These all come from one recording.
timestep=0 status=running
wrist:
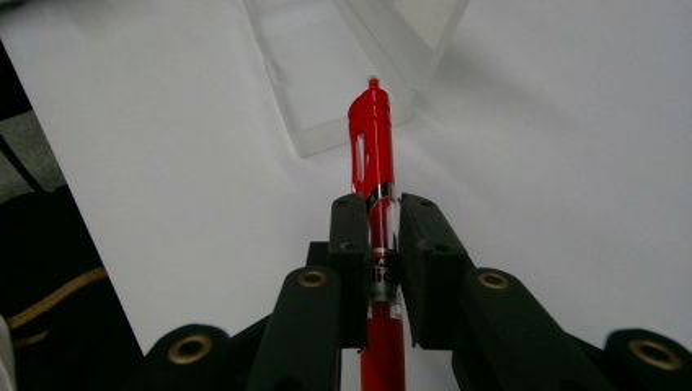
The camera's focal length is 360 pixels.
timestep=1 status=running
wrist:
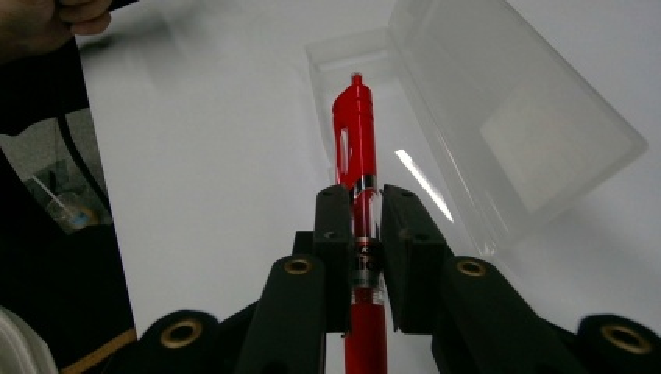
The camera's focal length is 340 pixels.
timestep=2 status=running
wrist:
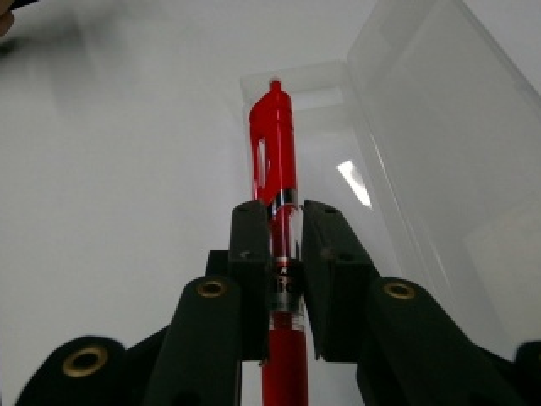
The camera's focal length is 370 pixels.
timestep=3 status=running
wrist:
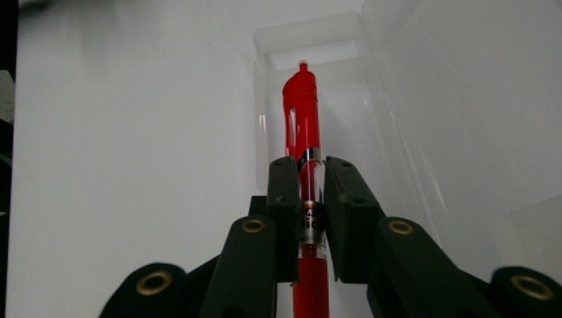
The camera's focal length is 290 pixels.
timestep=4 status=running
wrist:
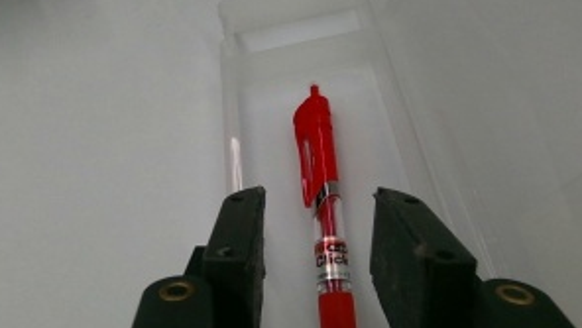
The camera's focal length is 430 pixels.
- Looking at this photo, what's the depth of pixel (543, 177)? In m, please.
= 0.164
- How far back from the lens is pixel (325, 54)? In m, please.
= 0.217
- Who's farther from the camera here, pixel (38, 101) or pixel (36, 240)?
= pixel (38, 101)
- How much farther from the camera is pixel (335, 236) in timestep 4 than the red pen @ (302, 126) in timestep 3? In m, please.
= 0.048
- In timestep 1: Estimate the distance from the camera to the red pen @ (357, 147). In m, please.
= 0.100
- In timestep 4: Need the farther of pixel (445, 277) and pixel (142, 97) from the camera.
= pixel (142, 97)
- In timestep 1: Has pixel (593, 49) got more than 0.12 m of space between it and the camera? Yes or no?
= Yes.
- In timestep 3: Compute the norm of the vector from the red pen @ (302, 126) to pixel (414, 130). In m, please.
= 0.091
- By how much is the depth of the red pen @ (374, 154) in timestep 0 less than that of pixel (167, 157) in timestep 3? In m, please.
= 0.082
